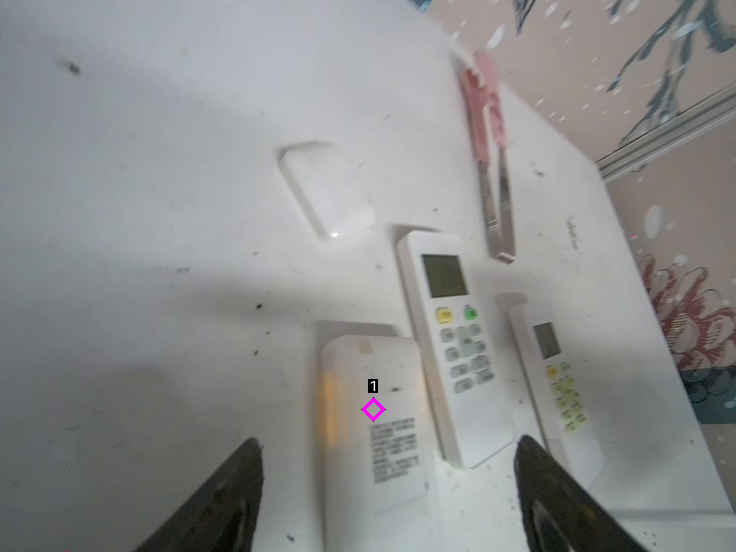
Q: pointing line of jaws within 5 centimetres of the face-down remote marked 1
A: yep
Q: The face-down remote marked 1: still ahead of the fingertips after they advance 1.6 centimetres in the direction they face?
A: yep
